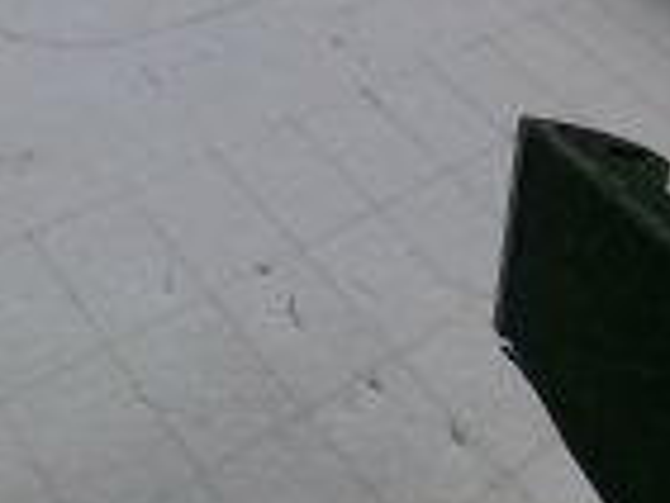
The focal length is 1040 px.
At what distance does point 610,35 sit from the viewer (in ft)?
0.82

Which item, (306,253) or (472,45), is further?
(472,45)

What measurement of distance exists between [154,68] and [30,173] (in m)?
0.04

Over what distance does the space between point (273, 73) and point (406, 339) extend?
64mm

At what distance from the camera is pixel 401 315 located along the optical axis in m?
0.18

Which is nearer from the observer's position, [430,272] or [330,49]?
[430,272]

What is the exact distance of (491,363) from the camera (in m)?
0.18

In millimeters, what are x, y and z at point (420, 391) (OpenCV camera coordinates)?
(12, 21, 169)

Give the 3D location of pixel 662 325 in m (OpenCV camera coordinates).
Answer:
(0.024, 0.005, 0.086)

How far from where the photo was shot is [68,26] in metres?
0.20

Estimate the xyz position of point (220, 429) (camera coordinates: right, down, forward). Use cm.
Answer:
(-1.7, 2.6, 15.3)

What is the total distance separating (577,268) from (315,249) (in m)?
0.09

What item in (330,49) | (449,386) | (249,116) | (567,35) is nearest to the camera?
(449,386)

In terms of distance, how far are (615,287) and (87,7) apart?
0.465 feet

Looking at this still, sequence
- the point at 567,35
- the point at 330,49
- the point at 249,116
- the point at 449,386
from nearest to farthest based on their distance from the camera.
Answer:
1. the point at 449,386
2. the point at 249,116
3. the point at 330,49
4. the point at 567,35

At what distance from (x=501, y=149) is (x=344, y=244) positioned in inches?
1.85

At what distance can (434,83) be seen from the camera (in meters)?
0.22

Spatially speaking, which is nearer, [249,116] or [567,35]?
[249,116]

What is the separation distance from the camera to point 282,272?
6.90 inches

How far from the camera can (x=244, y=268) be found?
17.3 cm

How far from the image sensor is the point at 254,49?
20.9 cm

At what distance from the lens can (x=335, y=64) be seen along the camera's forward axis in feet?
0.70

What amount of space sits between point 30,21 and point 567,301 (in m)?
0.13
